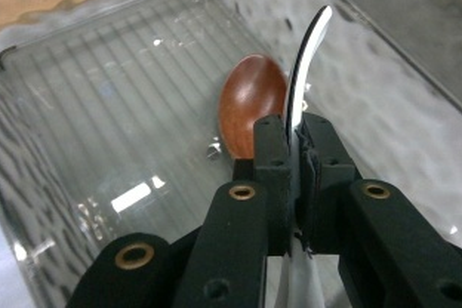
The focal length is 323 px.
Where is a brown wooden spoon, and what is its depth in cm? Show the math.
Location: (252, 104)
Opposite edges: (223, 142), (277, 64)
Size in pixels = sqrt((277 - 223)**2 + (142 - 64)**2) = 95 px
Physical size ~ 5.4 cm
Distance from the camera = focal length * physical size / size in pixels = 323 * 5.4 / 95 = 18.4 cm
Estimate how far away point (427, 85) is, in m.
0.14
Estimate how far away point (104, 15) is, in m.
0.22
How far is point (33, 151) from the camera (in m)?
0.15
